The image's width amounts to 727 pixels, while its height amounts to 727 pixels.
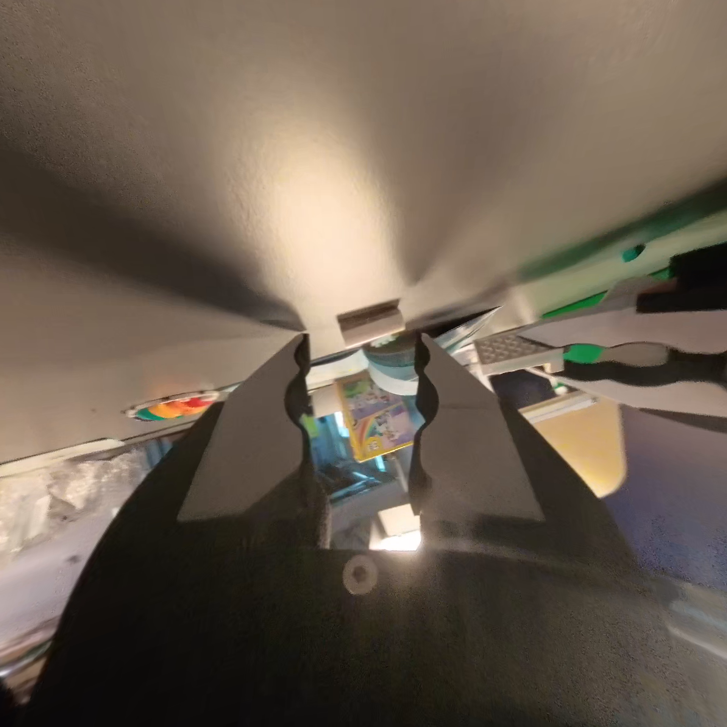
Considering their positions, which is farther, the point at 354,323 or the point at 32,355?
the point at 354,323

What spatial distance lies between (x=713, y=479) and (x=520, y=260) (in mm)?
1603

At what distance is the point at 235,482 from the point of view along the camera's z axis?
6.9cm

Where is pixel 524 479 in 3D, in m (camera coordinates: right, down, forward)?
(0.037, 0.026, 0.070)

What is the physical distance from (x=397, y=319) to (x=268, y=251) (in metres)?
0.09

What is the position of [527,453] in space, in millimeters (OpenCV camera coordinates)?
(41, 22, 76)

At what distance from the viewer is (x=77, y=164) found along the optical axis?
1.59 inches

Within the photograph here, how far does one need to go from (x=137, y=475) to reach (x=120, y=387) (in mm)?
544

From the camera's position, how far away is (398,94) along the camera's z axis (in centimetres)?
4.4

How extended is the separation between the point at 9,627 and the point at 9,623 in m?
0.06

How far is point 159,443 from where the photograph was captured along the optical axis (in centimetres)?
181.6

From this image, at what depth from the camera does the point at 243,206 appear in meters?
0.06

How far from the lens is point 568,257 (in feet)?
0.52

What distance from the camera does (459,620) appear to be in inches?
1.77

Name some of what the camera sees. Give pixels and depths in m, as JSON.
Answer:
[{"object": "table", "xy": [354, 138], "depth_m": 0.049}]

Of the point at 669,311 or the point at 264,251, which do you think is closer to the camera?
the point at 264,251

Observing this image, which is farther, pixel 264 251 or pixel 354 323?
pixel 354 323

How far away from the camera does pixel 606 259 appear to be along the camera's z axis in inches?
7.56
